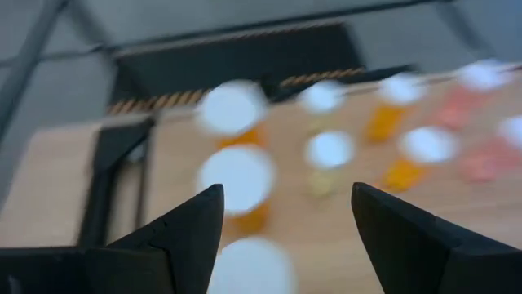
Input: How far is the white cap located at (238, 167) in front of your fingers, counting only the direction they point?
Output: around 0.056 m
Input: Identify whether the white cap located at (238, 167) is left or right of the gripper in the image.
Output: left
